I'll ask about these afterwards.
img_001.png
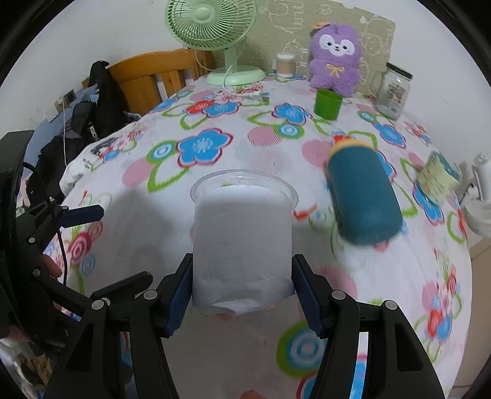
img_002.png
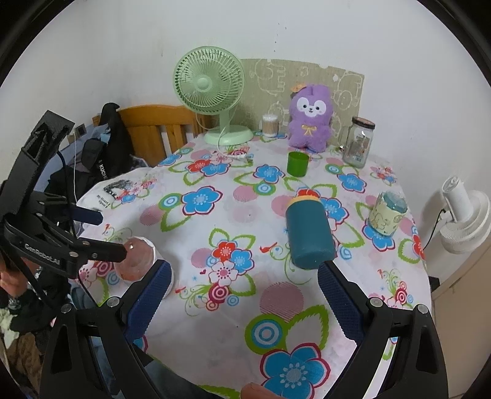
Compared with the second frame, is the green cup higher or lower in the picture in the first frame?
higher
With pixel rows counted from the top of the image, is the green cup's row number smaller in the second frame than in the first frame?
no
